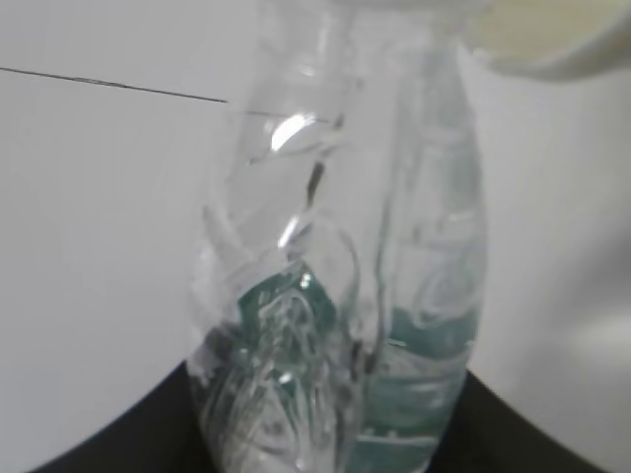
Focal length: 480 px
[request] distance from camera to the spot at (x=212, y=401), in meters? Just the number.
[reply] 0.092
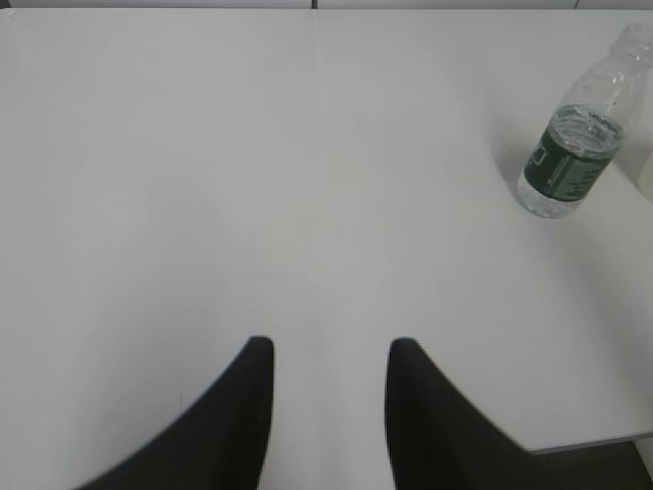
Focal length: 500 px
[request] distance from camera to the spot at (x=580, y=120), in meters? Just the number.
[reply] 0.396
